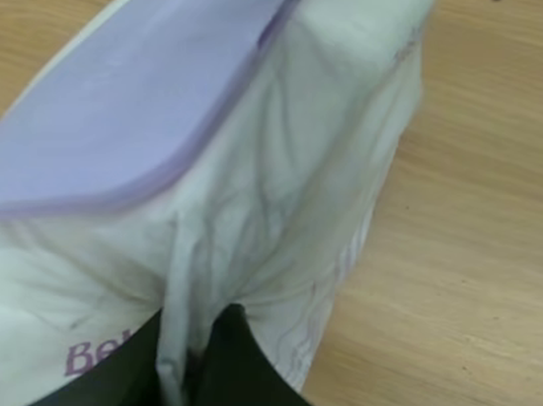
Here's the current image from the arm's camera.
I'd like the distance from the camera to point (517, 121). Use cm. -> 25.2 cm
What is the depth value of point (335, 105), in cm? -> 14.6 cm
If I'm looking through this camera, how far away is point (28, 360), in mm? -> 124 mm
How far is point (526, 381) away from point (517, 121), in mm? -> 125 mm
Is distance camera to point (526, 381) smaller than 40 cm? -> Yes
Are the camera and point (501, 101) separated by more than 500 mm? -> No
